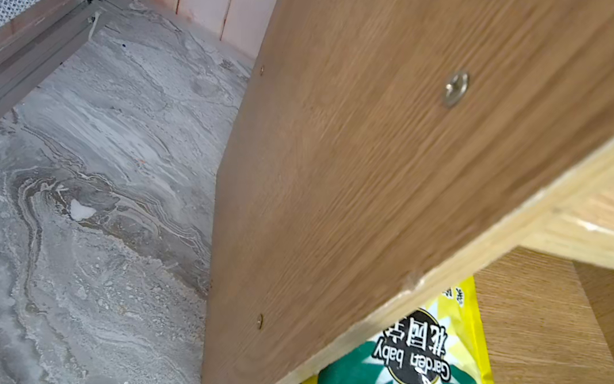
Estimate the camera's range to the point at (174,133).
45.9 centimeters.

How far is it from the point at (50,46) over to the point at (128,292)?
28.5 centimeters.

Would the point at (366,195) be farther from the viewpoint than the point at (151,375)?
No.

